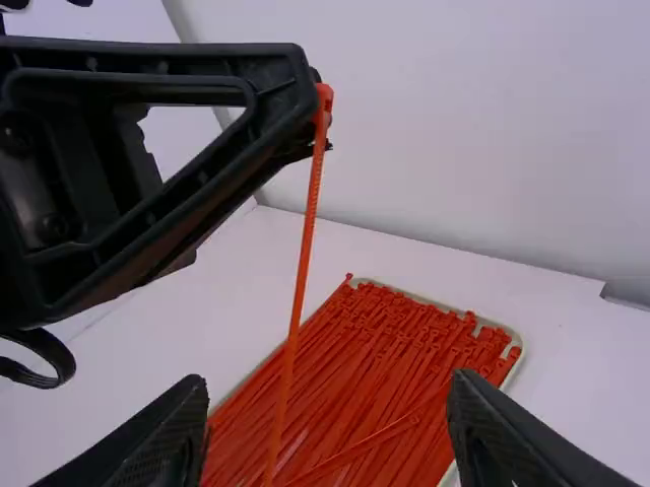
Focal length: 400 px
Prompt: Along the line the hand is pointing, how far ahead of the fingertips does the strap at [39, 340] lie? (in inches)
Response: About 0.9 inches.

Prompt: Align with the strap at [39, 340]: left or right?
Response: Left.

